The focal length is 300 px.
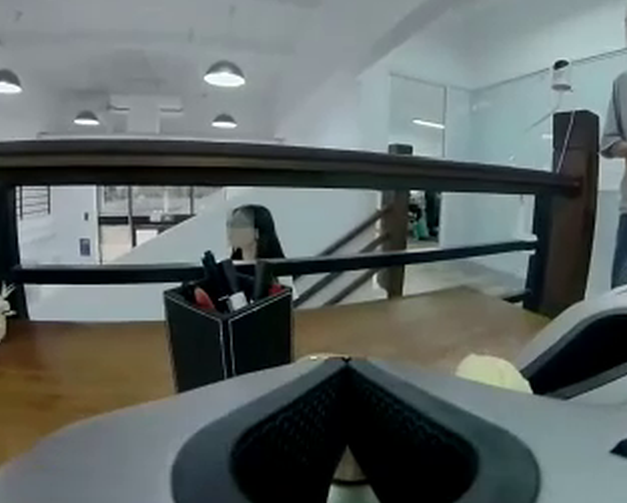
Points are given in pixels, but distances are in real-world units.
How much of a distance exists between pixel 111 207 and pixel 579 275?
31.265ft

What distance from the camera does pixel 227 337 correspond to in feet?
0.797

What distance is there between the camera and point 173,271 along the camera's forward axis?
57.1 centimetres

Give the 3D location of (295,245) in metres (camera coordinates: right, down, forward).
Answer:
(-0.142, -0.045, 2.373)

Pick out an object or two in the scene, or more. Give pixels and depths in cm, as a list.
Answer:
- dark horizontal railing (217, 167): 52.3 cm

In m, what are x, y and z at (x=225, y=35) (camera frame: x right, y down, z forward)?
(-1.539, -3.452, 4.159)

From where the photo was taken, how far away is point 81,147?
0.449 m

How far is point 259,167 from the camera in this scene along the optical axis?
0.541 m

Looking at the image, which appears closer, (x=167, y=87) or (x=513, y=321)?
(x=513, y=321)

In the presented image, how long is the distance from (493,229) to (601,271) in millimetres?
1611

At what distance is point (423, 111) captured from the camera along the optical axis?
3736 mm

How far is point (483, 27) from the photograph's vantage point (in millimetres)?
3082

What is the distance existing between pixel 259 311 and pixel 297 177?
14.23 inches

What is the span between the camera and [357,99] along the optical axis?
3313mm

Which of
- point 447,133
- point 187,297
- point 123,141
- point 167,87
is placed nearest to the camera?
point 187,297

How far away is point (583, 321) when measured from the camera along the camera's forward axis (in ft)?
0.414

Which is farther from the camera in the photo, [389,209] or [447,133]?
[447,133]

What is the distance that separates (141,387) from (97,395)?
5.0 centimetres
